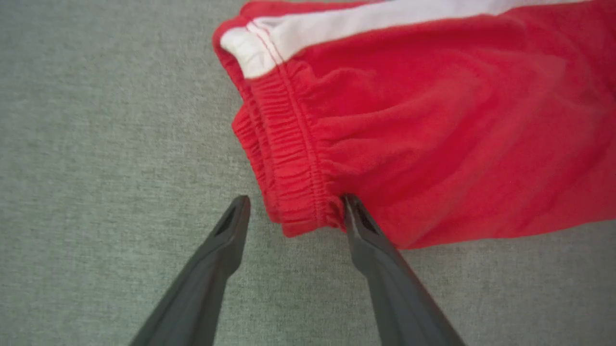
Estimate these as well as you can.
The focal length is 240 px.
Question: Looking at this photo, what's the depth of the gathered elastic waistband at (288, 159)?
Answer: I'd estimate 10.5 centimetres.

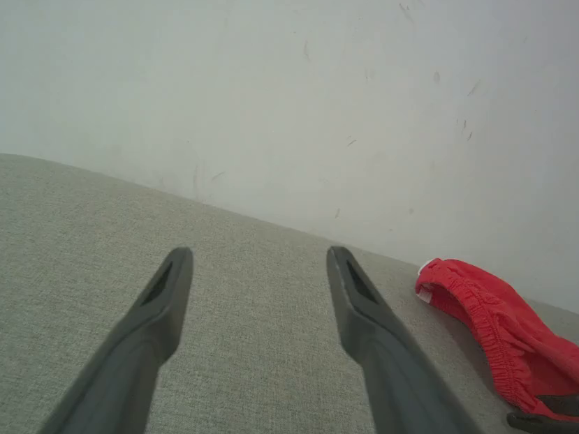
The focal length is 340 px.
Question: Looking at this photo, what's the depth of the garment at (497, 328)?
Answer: I'd estimate 29.8 centimetres.

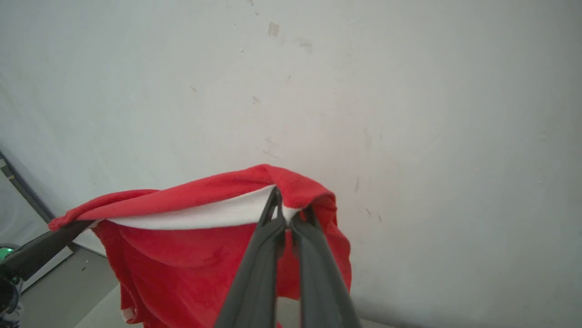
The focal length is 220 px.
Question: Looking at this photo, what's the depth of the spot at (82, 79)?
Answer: I'd estimate 48.2 centimetres.

